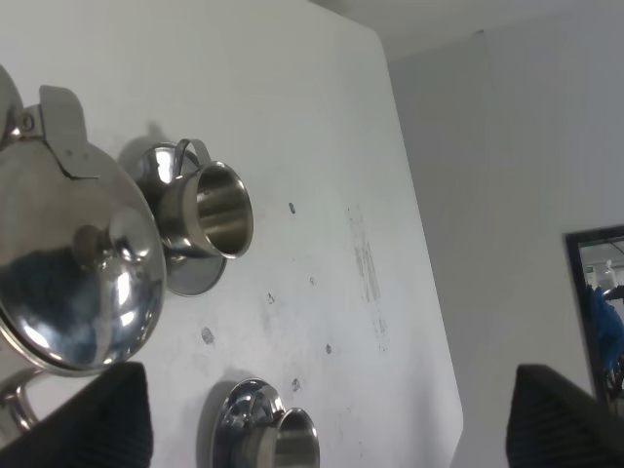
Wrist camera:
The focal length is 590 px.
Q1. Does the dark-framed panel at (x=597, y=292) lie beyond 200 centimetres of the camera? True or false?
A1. false

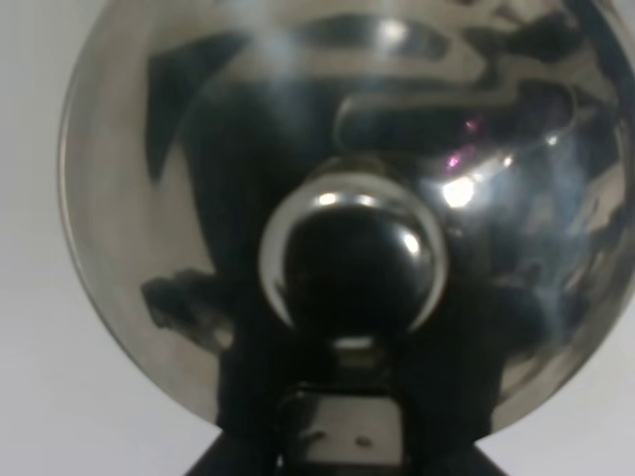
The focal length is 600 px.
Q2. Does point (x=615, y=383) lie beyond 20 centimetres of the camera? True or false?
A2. true

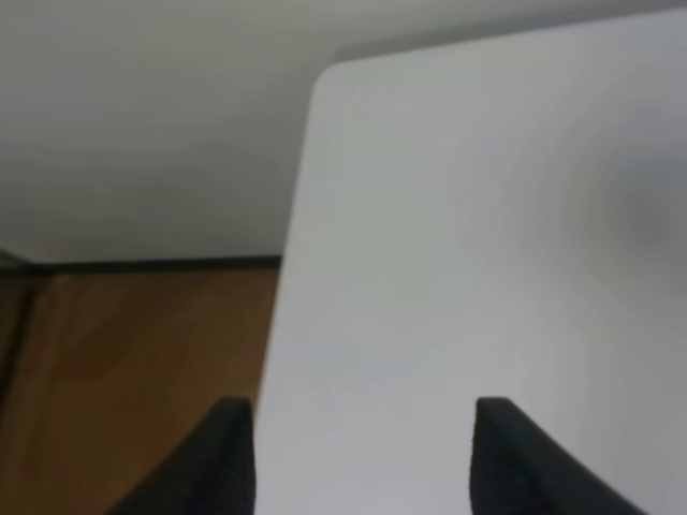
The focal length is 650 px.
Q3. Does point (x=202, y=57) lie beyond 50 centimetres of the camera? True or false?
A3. true

